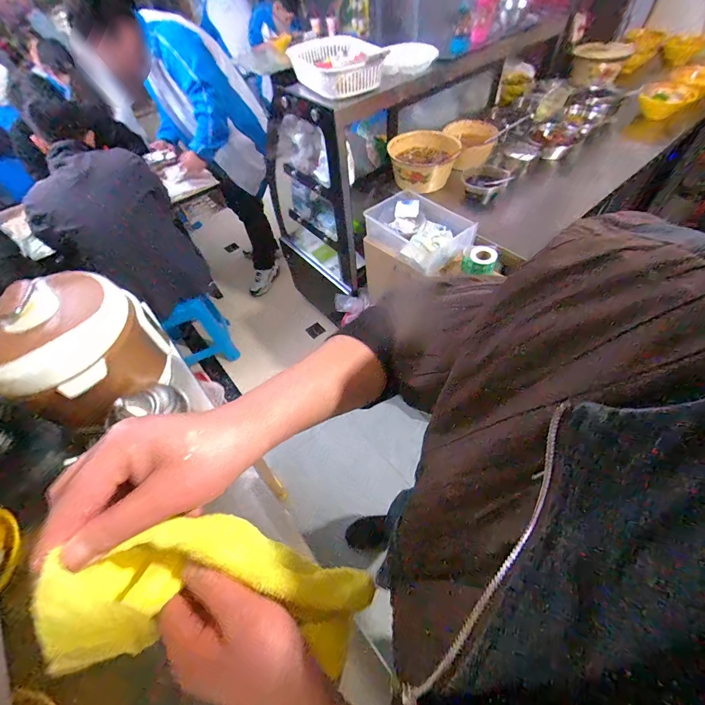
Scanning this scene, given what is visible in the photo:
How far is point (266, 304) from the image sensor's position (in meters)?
2.252

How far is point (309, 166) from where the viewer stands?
1279 mm

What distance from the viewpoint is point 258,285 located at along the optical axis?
2.203 meters

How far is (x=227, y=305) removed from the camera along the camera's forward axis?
2141 mm

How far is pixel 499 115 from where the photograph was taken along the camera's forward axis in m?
1.320

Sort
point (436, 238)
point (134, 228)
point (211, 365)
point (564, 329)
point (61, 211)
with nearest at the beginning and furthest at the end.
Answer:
point (564, 329), point (436, 238), point (61, 211), point (134, 228), point (211, 365)

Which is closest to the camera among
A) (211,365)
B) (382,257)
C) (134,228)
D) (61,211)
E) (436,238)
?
(436,238)

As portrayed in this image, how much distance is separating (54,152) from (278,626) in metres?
1.733

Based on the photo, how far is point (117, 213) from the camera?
1467 millimetres

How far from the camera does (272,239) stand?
2.091 metres

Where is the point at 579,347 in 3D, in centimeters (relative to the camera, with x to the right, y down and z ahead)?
(12.5, -0.3, 18.7)

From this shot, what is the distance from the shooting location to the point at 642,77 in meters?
1.889

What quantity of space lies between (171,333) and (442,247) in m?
1.510

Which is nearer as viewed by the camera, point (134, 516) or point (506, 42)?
point (134, 516)

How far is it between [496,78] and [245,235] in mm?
1490

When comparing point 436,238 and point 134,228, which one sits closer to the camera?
point 436,238

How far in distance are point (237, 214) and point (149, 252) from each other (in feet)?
1.889

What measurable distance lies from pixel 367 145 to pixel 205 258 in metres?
1.138

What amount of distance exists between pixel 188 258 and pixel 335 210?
925 mm

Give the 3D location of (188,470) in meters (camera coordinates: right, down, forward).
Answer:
(-0.100, 0.072, 0.208)

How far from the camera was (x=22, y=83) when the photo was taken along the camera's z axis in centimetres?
157.6

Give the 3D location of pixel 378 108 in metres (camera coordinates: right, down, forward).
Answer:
(0.089, -0.843, 1.174)

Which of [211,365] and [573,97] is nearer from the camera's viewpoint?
[573,97]
